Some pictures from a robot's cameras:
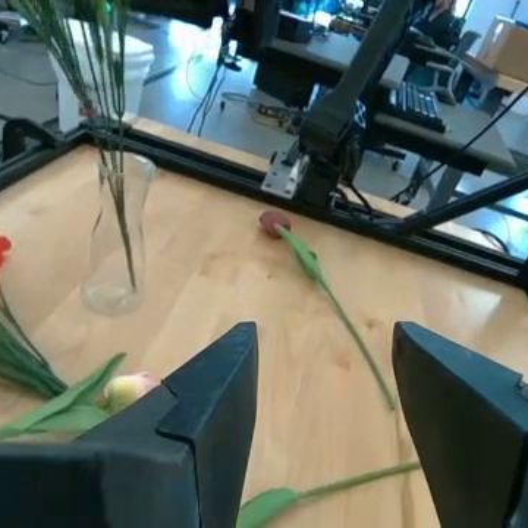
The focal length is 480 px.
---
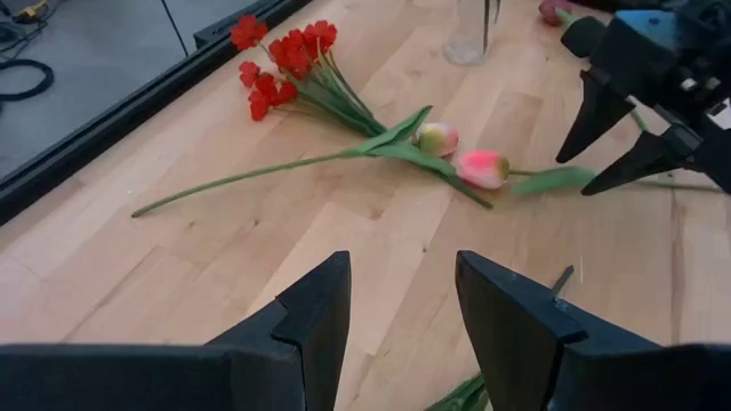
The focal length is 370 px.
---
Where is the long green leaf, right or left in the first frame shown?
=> Left
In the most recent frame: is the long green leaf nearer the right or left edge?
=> Right
